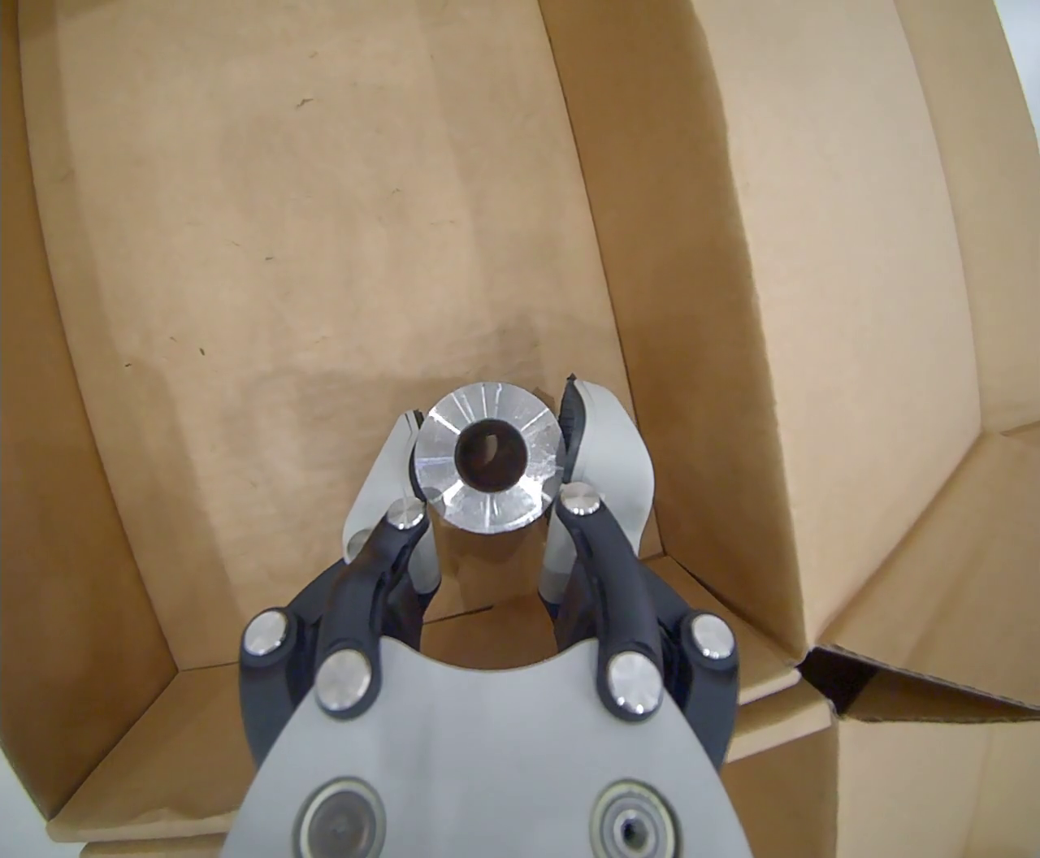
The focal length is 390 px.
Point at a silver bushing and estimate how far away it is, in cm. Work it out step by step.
Location: (487, 498)
Edge pixels: (488, 382), (488, 535)
Size in the image = 535 - 382 = 153 px
Actual size ~ 4.0 cm
Distance from the camera = focal length * actual size / size in the image = 390 * 4.0 / 153 = 10.2 cm
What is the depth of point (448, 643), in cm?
13.9
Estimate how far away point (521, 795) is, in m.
0.05
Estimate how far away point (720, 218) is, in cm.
8.8
